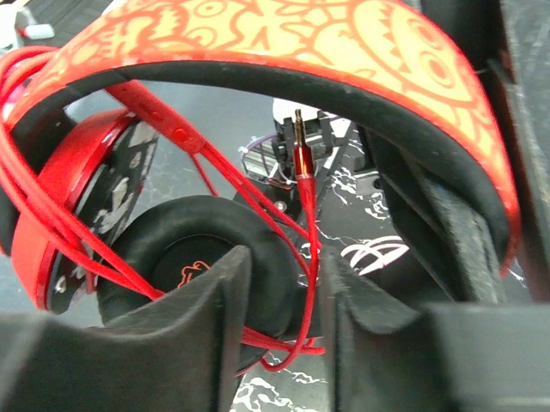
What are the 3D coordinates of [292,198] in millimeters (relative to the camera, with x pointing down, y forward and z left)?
(-12, 607, -30)

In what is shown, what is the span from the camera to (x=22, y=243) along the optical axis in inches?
4.68

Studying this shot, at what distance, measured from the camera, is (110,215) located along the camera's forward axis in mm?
147

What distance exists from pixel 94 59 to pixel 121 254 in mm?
110

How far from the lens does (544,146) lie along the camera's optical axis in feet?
0.263

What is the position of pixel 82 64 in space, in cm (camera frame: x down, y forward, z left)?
(-2.9, 8.1, 4.0)

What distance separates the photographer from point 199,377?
0.099 metres

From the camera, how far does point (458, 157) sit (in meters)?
0.075

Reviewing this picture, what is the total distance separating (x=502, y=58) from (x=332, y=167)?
1.805ft

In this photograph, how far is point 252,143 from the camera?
669mm

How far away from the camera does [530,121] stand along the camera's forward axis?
3.22 inches

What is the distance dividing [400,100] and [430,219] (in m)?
0.058

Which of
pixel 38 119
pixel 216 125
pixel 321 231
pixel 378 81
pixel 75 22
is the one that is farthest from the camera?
pixel 75 22

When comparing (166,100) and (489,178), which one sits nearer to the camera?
(489,178)

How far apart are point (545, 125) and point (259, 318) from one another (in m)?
0.129

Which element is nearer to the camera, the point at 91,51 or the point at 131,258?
the point at 91,51

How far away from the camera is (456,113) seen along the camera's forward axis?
0.072 m
